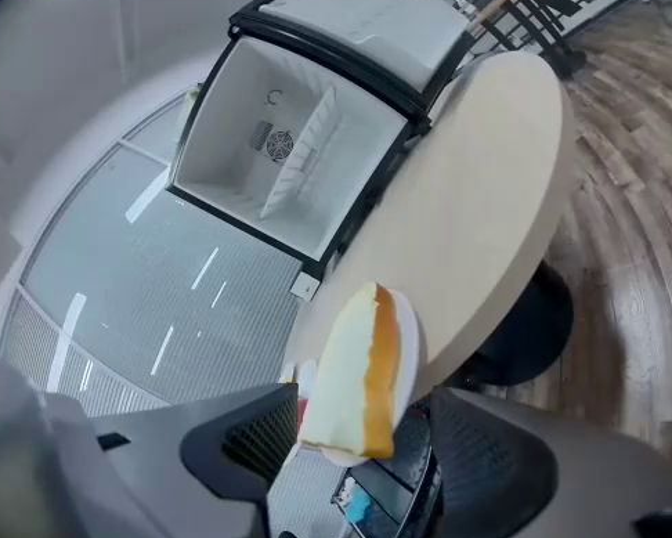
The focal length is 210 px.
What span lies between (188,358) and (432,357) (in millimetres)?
1128

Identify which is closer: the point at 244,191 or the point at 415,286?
the point at 415,286

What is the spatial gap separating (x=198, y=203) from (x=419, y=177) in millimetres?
501

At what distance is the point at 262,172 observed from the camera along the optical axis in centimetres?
63.7

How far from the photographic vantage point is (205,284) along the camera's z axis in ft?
3.287

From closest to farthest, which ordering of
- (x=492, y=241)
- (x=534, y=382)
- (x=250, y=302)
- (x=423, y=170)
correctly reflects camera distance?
(x=492, y=241)
(x=423, y=170)
(x=534, y=382)
(x=250, y=302)

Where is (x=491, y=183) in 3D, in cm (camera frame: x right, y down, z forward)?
(12.4, -7.4, 13.9)

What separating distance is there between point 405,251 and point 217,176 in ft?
2.059

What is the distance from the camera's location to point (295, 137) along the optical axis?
591mm

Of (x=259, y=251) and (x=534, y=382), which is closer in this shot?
(x=534, y=382)

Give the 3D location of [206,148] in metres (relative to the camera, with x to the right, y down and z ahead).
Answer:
(-0.344, -0.318, 0.482)

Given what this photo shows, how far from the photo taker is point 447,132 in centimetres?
28.6

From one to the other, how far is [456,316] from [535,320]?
0.780 metres

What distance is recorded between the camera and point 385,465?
0.698m

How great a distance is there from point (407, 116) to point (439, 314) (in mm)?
446

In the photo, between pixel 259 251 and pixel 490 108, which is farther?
pixel 259 251

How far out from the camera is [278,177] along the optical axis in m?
0.482

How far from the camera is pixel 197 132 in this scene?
420mm

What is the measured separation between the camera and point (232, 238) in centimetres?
112.2

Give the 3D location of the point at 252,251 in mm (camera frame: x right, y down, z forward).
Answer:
(-462, -102, 1139)

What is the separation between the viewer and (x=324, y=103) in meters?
0.418

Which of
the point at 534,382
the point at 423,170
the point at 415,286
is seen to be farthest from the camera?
the point at 534,382

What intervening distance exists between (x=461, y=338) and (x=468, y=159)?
0.635 feet
